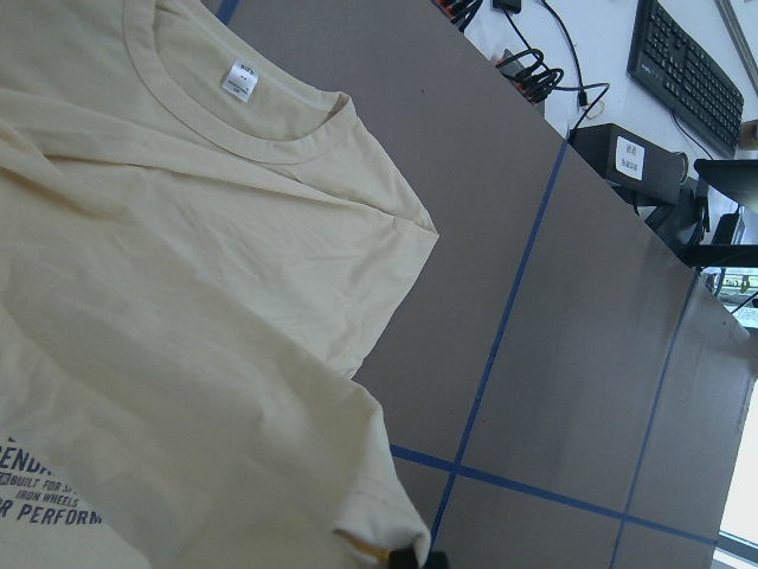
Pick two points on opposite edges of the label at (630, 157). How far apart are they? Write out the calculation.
True span ~ 5.2 cm
Endpoints: (630, 141), (630, 177)
Span in pixels = 177 - 141 = 36 px
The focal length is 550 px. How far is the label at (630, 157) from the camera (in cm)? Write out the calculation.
Depth = focal length * true span / span in pixels = 550 * 5.2 / 36 = 79.4 cm
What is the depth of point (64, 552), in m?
0.356
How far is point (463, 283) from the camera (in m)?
0.571
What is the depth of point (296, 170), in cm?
44.3
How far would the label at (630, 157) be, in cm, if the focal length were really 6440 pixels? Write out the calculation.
Depth = focal length * true span / span in pixels = 6440 * 5.2 / 36 = 930.2 cm
